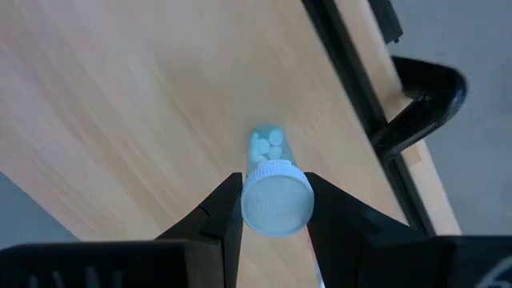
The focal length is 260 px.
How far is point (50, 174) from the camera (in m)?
0.157
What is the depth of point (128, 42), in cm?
13.1
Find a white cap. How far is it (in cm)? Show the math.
Pixel: (278, 196)
Edge pixels: (277, 160), (277, 236)
Size in the image = 236 - 160 = 76 px
Physical size ≈ 2.7 cm
Depth = focal length * physical size / size in the image = 260 * 2.7 / 76 = 9.2 cm
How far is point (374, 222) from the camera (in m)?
0.064
